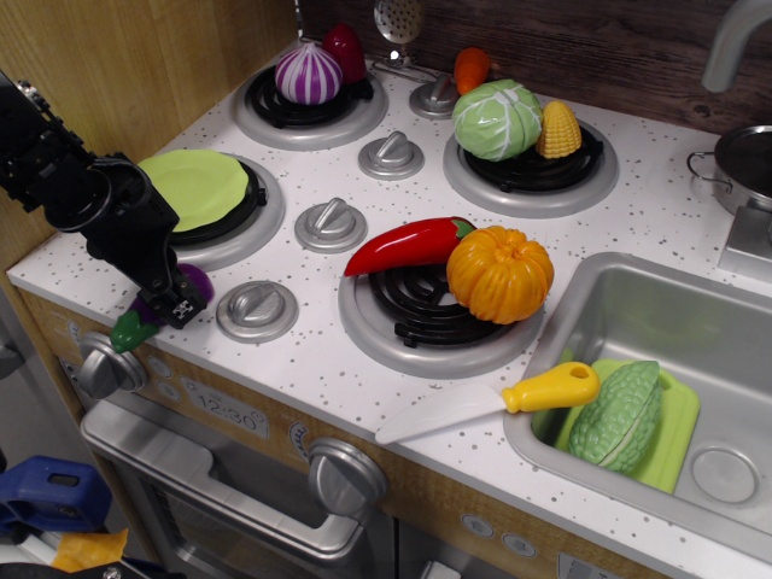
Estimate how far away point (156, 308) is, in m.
0.439
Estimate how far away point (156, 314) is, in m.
0.442
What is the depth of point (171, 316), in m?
0.465
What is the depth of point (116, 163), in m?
0.413
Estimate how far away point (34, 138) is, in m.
0.350
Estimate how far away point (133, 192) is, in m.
0.411
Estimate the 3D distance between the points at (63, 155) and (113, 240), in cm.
6.3
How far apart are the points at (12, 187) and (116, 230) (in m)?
0.058
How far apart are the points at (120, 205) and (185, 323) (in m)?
0.098
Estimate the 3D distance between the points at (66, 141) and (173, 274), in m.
0.095
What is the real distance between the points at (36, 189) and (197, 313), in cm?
13.5
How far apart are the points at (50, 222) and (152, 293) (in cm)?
6.6
